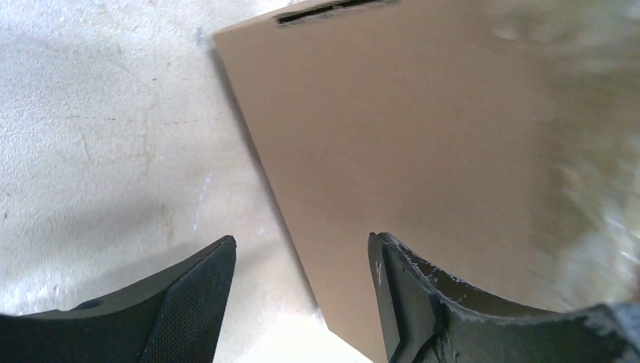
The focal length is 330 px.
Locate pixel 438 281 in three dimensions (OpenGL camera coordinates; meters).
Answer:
(0.032, -0.027, -0.090)

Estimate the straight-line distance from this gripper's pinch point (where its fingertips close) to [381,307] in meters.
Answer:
0.044

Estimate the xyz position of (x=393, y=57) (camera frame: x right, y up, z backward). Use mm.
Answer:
(25, 46, -117)

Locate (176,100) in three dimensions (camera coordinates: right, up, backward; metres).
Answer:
(-0.084, 0.047, -0.182)

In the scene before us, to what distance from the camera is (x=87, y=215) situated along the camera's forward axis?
15.3cm

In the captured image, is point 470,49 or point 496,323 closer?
point 496,323

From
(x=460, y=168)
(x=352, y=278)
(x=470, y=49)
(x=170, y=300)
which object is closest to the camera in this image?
(x=170, y=300)

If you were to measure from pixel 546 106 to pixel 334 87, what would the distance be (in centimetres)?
8.0

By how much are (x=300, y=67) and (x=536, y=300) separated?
0.449ft

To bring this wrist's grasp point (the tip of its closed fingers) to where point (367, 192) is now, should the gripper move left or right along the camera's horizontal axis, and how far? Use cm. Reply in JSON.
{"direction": "right", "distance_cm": 2.9}

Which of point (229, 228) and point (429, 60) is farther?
point (229, 228)

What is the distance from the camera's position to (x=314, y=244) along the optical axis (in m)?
0.233

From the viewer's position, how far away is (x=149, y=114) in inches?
6.73

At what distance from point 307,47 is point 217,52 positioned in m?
0.085

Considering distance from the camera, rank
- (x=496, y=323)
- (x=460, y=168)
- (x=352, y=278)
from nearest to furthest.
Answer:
(x=496, y=323) < (x=460, y=168) < (x=352, y=278)

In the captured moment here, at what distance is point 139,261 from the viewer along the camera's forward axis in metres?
0.175

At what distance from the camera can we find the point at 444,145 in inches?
4.74

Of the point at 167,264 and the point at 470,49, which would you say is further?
the point at 167,264

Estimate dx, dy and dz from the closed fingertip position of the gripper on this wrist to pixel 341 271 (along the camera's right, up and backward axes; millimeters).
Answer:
(19, -35, -73)

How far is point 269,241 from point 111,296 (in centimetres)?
17.6

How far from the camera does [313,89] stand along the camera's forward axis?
150 mm

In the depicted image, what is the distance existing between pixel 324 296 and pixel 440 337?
203 mm

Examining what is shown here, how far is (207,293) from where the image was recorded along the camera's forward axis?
0.335 feet

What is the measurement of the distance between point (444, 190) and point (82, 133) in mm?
163

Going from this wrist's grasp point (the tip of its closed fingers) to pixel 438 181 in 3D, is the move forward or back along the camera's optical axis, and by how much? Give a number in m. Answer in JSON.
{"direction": "back", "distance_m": 0.019}

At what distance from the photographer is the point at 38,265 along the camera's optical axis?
0.462ft

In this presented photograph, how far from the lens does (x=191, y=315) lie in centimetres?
8.9
